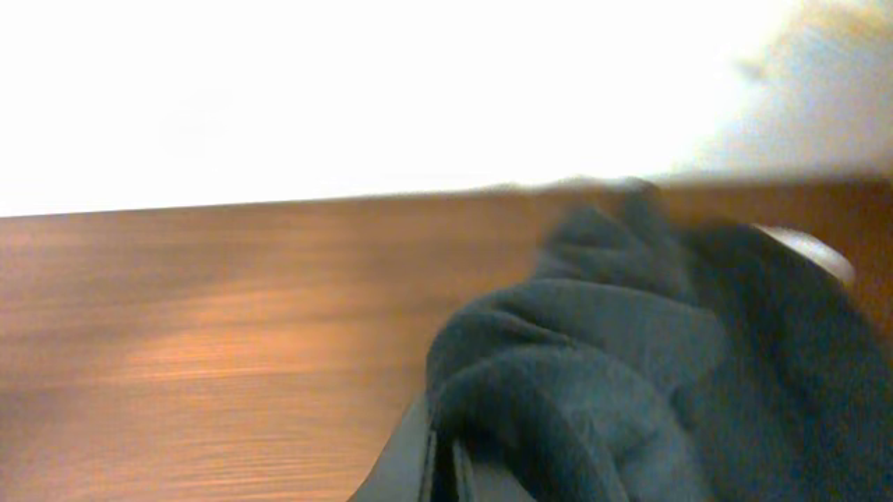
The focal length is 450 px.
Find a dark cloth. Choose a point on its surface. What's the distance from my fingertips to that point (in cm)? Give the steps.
Where the fingertips would meet: pixel (441, 415), depth ≈ 9.5 cm
Dark cloth: pixel (667, 375), depth ≈ 29.6 cm
Forward = object depth − fingertip depth = 29.6 − 9.5 = 20.1 cm
Right of the fingertips ≈ 14.8 cm
Down from the fingertips ≈ 4.8 cm
Distance = √(forward² + right² + down²) = √(20.1² + 14.8² + 4.8²) = 25.4 cm
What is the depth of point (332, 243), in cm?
38.1
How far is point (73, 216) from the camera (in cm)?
38.7
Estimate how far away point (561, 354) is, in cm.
30.0
